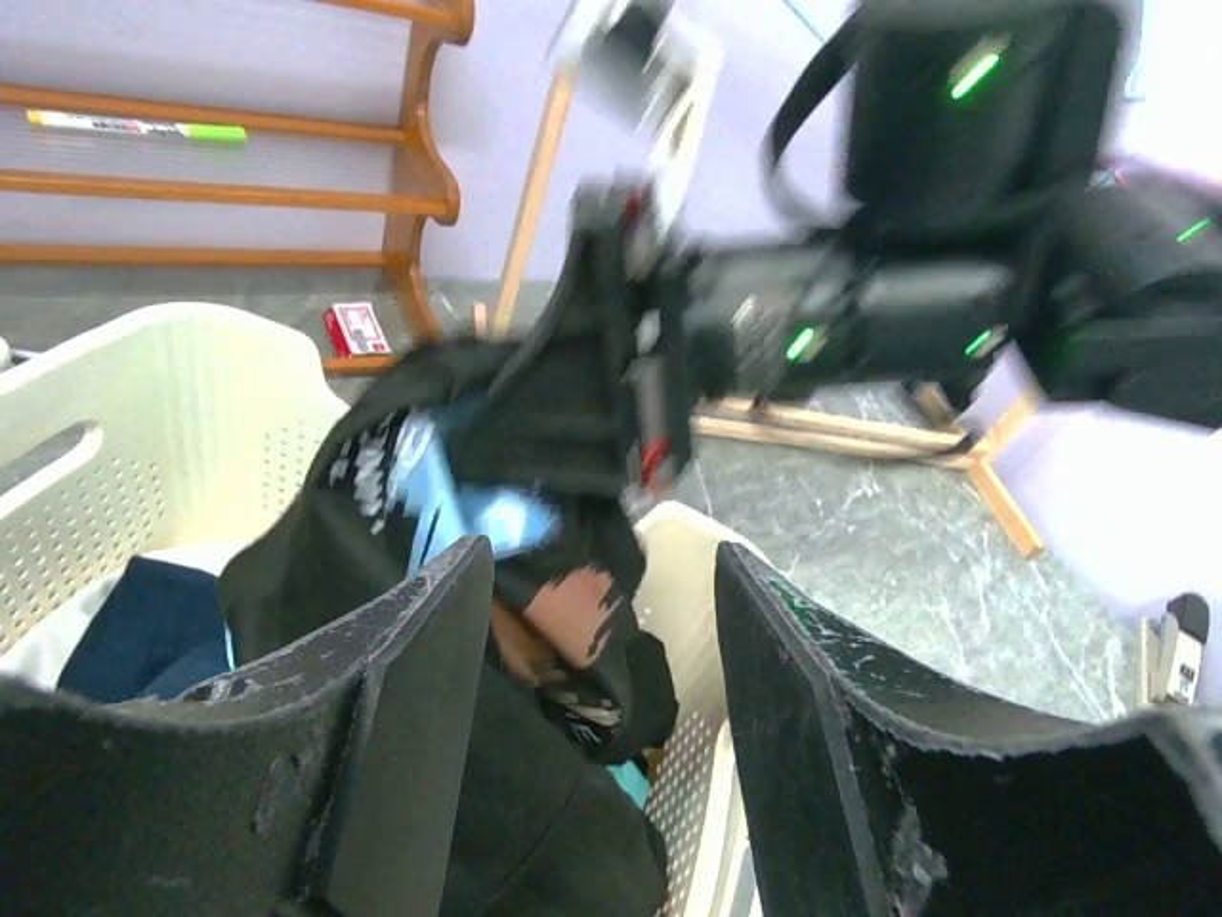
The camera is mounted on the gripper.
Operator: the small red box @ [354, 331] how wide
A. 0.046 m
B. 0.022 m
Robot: A
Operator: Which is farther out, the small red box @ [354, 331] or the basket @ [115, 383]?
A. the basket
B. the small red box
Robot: B
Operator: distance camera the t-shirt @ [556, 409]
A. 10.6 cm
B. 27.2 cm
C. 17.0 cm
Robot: B
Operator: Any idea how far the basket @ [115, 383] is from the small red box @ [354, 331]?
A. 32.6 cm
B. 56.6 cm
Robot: A
